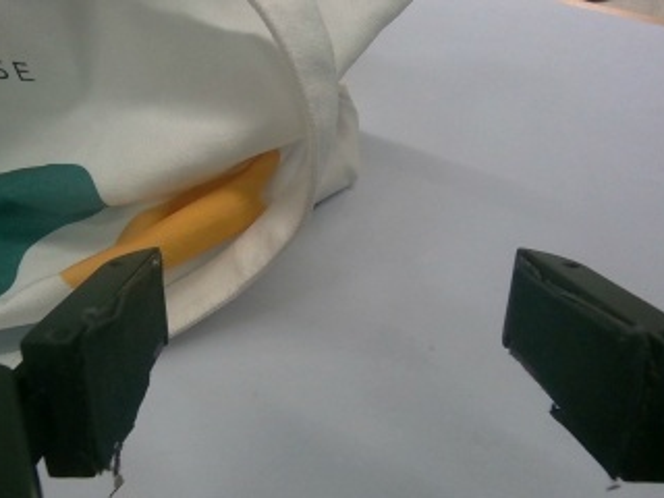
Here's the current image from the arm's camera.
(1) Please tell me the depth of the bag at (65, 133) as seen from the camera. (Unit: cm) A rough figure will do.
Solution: Maybe 19 centimeters.
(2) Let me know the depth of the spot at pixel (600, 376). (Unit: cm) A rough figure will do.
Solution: 7 centimeters, roughly.
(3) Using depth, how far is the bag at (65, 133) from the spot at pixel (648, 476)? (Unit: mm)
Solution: Close to 223 millimeters.
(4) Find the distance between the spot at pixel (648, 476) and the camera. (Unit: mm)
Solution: That's 72 millimeters.
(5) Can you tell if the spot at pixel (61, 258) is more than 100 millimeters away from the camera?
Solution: yes
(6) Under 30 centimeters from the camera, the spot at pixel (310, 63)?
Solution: yes
